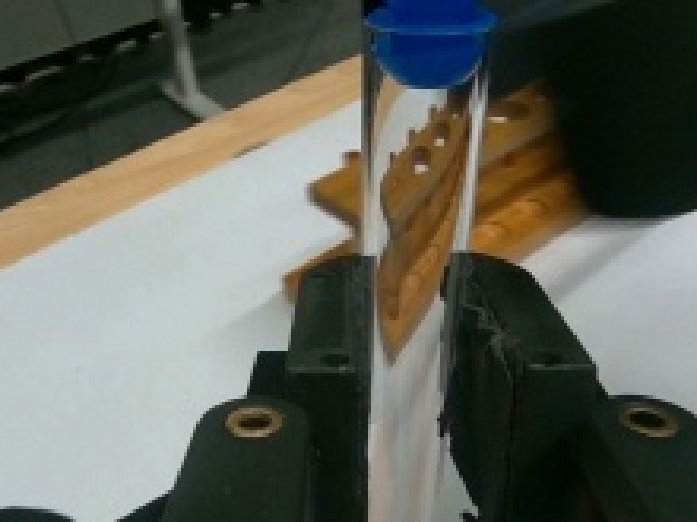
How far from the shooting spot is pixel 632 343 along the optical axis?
325mm

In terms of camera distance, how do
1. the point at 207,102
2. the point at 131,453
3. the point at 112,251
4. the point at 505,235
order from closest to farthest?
the point at 131,453 < the point at 505,235 < the point at 112,251 < the point at 207,102

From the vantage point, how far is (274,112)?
57.3 cm

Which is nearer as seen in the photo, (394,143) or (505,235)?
(394,143)

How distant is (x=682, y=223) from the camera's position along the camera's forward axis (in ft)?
1.298

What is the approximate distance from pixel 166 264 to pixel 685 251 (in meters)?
0.289

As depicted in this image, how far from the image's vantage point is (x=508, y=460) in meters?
0.074

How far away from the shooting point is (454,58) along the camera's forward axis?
2.59 inches

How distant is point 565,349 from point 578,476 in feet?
0.045

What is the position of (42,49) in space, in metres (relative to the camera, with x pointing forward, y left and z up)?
(1.655, 0.729, 0.505)

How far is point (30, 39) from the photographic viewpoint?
1.624m

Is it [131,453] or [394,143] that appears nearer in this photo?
[394,143]

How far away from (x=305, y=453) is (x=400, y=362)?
0.020 metres

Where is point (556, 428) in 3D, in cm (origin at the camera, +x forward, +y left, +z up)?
(7.3, -2.2, -1.8)

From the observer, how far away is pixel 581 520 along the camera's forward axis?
0.235 feet

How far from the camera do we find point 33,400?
32.2 cm

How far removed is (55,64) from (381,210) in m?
2.295

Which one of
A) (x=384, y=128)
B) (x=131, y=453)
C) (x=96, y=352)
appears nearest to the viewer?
(x=384, y=128)

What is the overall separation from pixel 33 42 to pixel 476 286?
5.874 feet

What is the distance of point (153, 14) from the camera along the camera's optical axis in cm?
179.9

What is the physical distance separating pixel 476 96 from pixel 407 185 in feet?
0.036

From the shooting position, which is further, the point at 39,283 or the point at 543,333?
the point at 39,283

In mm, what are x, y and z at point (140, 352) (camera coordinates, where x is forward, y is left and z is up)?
(342, 104, -46)
